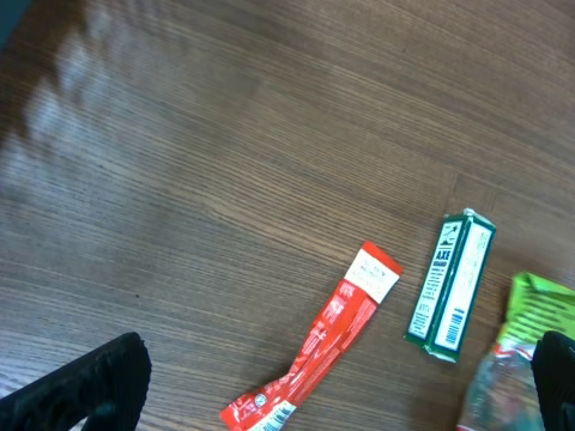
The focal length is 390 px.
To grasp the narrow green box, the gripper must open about 36 mm.
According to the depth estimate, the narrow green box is 253 mm from the camera.
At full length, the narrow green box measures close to 98 mm.
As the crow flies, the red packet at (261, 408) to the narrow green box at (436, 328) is 121 mm.
